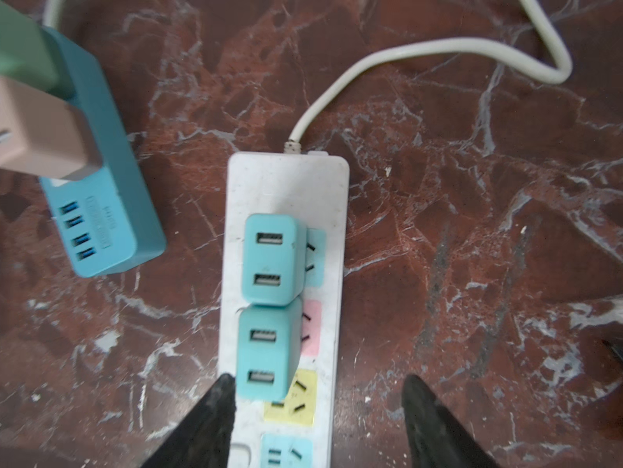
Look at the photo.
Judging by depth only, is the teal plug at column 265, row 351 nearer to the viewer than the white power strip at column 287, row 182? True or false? True
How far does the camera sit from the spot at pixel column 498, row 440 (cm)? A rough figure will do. 19 cm
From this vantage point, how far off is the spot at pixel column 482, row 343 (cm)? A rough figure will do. 19 cm
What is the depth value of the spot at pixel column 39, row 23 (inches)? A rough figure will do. 8 in
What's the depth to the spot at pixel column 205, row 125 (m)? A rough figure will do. 0.20 m
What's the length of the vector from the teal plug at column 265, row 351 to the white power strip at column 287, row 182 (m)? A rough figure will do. 0.09 m
